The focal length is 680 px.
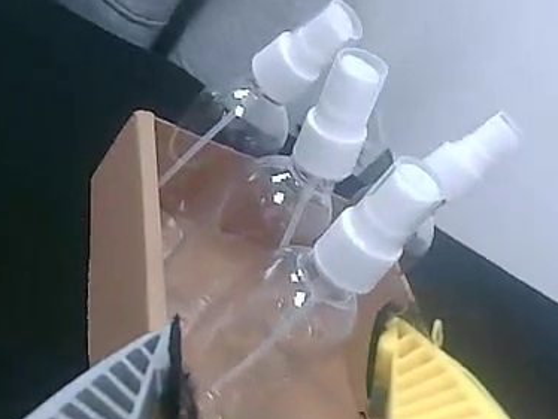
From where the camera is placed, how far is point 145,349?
0.120m

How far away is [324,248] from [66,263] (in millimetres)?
135

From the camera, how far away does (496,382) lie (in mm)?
444

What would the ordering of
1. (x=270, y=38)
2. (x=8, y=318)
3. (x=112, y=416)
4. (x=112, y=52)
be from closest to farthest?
(x=112, y=416) → (x=8, y=318) → (x=112, y=52) → (x=270, y=38)

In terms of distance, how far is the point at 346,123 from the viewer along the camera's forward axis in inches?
9.26

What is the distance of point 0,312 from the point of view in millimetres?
257

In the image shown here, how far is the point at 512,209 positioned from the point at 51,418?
111.1cm

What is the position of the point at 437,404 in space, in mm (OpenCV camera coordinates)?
(25, 30, 105)

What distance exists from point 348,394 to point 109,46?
0.916ft

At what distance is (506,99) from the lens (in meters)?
1.193

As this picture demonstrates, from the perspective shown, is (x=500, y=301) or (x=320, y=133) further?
(x=500, y=301)

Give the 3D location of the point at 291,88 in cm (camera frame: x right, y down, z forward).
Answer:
(0.5, -4.5, 25.6)

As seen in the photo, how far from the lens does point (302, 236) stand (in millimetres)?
249

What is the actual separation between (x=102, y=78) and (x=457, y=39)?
1.028m

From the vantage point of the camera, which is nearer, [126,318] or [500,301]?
[126,318]

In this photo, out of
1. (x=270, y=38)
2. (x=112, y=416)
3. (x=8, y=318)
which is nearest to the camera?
(x=112, y=416)

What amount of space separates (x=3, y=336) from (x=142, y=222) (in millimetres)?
67

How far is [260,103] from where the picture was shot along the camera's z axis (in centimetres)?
26.8

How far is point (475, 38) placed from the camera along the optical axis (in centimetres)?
128.2

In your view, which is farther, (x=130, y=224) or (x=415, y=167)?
(x=130, y=224)

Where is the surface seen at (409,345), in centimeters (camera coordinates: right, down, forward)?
(2.4, 2.5, 12.3)

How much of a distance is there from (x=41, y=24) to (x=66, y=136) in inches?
4.35

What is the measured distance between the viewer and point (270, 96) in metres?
0.263
